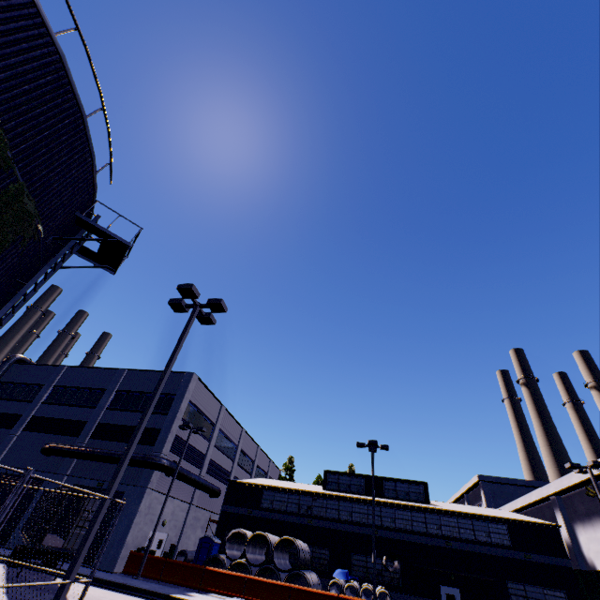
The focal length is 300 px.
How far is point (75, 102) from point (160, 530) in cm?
3073

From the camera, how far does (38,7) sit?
7.61 m

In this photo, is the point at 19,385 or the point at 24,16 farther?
the point at 19,385

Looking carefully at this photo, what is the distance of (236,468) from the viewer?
40.2m

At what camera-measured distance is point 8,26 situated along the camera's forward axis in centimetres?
704

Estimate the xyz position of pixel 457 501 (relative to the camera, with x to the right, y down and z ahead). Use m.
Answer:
(30.06, 38.50, 57.44)

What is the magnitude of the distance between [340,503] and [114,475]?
88.3 feet

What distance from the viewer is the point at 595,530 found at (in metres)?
22.7

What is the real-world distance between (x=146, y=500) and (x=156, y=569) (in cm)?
456

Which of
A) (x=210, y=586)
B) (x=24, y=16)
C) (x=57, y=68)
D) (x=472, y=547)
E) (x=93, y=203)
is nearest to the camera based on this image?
(x=24, y=16)

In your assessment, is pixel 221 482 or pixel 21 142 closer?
pixel 21 142

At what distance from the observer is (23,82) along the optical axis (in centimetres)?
752

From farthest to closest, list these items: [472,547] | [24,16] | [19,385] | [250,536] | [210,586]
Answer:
[19,385], [472,547], [250,536], [210,586], [24,16]

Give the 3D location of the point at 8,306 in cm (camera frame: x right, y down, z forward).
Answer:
(-898, 19, 925)

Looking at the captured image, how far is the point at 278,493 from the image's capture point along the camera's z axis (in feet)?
99.9

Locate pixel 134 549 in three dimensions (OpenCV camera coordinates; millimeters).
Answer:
(-12470, 18829, 22609)

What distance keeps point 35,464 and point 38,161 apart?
30750 millimetres

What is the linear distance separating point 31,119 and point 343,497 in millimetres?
33842

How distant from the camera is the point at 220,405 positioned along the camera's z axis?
3594cm

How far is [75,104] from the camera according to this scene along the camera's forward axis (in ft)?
30.0

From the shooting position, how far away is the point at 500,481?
43844mm

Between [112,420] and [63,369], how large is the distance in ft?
34.8

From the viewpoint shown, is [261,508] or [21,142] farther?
[261,508]
